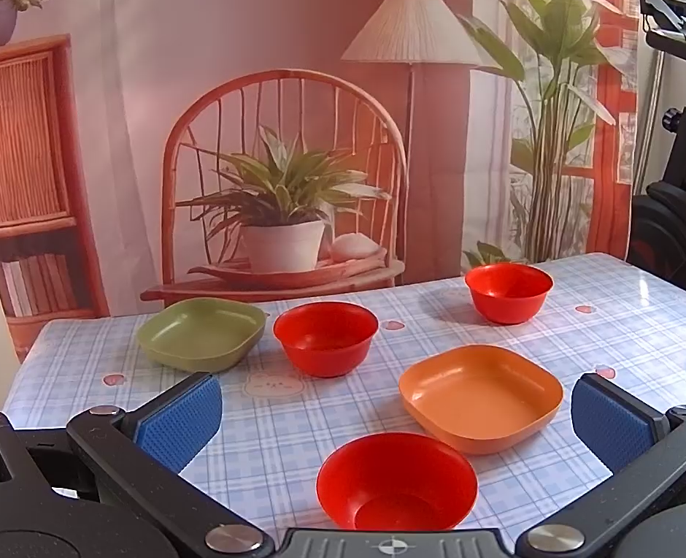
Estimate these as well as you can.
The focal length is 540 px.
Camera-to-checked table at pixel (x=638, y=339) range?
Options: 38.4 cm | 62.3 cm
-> 62.3 cm
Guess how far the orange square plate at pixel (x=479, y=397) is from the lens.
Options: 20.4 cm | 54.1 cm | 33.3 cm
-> 54.1 cm
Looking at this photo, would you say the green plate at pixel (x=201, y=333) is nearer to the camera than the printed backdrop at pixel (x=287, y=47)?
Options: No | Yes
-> Yes
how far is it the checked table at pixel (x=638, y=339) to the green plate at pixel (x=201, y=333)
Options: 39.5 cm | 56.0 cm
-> 56.0 cm
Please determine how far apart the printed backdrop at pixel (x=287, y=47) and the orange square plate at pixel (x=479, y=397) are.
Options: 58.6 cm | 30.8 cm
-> 58.6 cm
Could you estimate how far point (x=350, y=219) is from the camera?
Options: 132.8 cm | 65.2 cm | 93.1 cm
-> 93.1 cm
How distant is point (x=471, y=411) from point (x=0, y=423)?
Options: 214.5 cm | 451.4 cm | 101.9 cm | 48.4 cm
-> 48.4 cm
